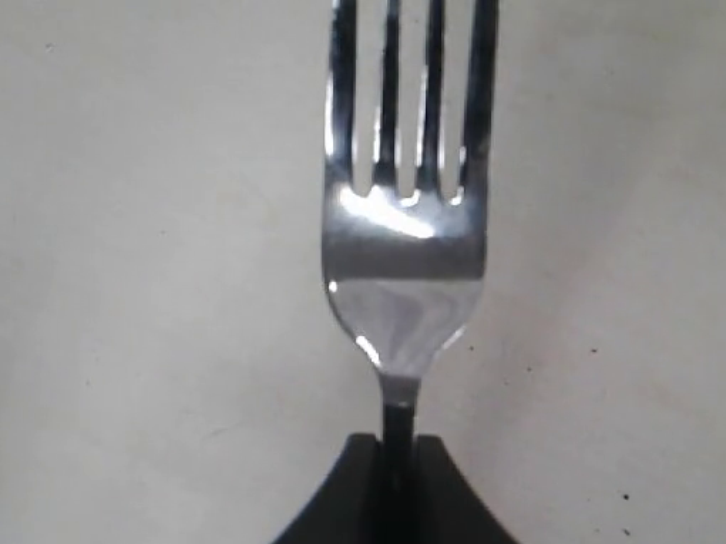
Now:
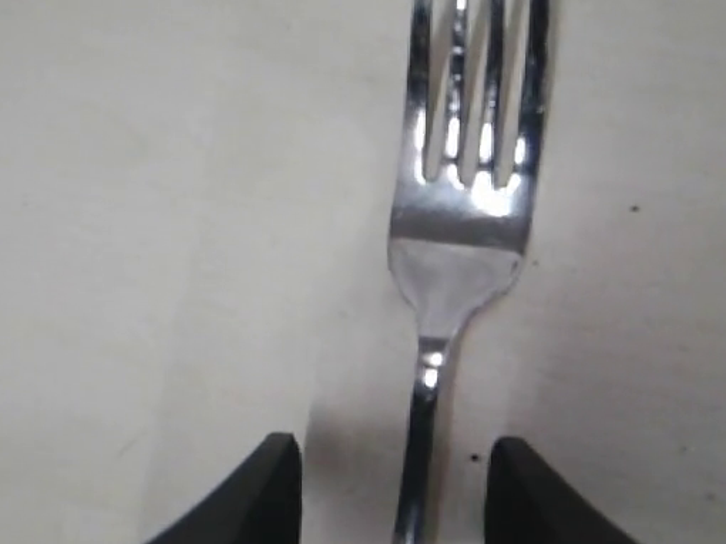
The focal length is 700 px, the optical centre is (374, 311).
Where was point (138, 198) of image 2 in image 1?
[248, 252]
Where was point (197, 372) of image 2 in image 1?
[268, 392]
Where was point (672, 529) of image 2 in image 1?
out of view
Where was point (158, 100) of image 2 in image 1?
[280, 183]
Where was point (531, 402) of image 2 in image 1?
[504, 456]
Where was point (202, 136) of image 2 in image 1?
[311, 220]
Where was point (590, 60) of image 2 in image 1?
[589, 248]
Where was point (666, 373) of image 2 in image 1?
[589, 453]
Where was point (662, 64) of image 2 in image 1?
[630, 264]
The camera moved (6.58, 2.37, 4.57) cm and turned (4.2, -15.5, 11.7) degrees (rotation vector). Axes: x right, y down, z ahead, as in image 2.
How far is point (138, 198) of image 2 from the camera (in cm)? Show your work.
In image 1: (248, 252)
Lens distortion: small
Without the rotation = (248, 252) rotated by (-4.2, 15.5, -11.7) degrees = (434, 311)
Shift in x = 434 - 138 = 296 px
Pixels from centre = 434 - 374 = 60 px
Depth = (focal length × move right - pixels from centre × move ahead) / shift = (700 × 6.58 - 60 × 4.57) / 296 = (4606 - 274.2) / 296 = 4331.8 / 296 = 14.6 cm
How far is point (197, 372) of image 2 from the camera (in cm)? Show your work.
In image 1: (268, 392)
Lens distortion: small
Without the rotation = (268, 392) rotated by (-4.2, 15.5, -11.7) degrees = (481, 445)
Shift in x = 481 - 197 = 284 px
Pixels from centre = 481 - 374 = 107 px
Depth = (focal length × move right - pixels from centre × move ahead) / shift = (700 × 6.58 - 107 × 4.57) / 284 = (4606 - 488.99) / 284 = 4117.01 / 284 = 14.5 cm
